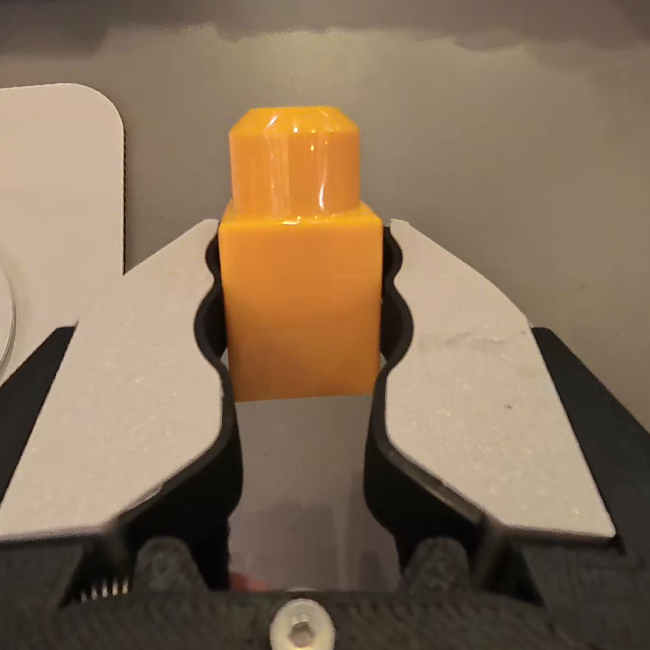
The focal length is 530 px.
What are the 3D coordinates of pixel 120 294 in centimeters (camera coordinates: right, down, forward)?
(-3.9, -0.6, 9.8)

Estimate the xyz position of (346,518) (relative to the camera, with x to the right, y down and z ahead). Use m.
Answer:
(0.007, 0.069, 0.201)

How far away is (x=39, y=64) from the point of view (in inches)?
9.35

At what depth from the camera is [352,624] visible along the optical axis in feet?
0.175

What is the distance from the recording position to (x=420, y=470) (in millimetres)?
71

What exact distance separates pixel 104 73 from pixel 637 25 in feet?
0.871

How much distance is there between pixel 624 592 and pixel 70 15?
30.5 centimetres

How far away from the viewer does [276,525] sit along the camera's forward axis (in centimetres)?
20.0

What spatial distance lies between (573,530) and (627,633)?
0.035ft

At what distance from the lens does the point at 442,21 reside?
0.252m

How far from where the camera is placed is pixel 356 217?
0.099m

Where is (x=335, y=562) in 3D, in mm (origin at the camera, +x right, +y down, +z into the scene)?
(3, 83, 198)

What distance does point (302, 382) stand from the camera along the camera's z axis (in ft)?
0.362

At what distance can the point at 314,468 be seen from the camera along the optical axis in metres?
0.204

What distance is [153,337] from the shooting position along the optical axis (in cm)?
8.9
